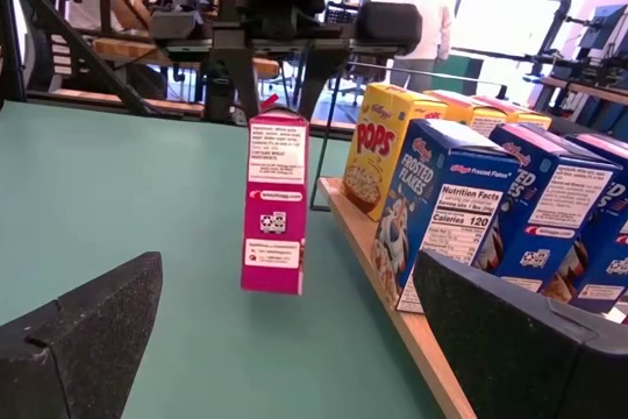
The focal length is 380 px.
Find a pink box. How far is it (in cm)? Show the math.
Position in the image: (276, 213)
Edge pixels: (271, 291), (281, 109)
Apparent span = √((281 - 271)² + (291 - 109)²) = 182 px
Real span ≈ 12.5 cm
Depth = focal length · real span / apparent span = 380 · 12.5 / 182 = 26.1 cm
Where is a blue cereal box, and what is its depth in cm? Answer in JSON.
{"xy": [456, 170], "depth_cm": 22.6}
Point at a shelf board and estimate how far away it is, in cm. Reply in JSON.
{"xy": [358, 227], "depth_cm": 38.3}
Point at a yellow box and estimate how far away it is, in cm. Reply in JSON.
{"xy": [394, 105], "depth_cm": 35.5}
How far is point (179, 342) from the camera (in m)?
0.288
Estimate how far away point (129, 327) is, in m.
0.087
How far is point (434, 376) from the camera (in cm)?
23.8
